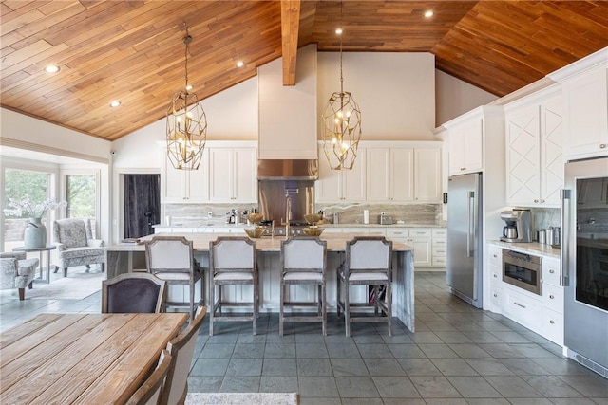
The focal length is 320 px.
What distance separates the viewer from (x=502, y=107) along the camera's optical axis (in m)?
4.22

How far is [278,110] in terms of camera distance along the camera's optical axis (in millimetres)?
6234

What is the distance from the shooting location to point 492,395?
7.81ft

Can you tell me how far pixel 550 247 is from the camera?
144 inches

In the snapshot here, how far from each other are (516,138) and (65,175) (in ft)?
27.2

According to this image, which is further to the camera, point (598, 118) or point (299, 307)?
point (299, 307)

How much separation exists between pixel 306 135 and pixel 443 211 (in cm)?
321

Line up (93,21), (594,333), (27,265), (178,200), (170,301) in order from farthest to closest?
(178,200), (27,265), (170,301), (93,21), (594,333)

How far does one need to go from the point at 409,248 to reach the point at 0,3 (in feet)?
14.4

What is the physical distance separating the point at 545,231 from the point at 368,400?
309 centimetres

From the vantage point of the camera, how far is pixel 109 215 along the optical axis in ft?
22.3

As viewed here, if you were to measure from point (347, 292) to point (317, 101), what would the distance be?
440cm

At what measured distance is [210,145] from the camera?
21.0 feet

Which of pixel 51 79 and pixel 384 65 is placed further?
pixel 384 65

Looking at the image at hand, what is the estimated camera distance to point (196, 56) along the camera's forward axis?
15.9 ft

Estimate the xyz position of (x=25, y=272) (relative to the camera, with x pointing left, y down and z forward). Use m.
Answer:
(3.99, 1.01, 4.56)

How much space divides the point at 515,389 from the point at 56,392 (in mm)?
2940

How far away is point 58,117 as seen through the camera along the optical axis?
4965 millimetres

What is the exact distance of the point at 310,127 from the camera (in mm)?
6250

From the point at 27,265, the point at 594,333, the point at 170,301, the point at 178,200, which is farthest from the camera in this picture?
the point at 178,200

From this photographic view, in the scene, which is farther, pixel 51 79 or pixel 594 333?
pixel 51 79

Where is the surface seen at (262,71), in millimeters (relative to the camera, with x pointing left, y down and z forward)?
(809, -2566, 6238)

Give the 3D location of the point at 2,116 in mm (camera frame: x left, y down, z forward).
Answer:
(3859, -1106, 4078)
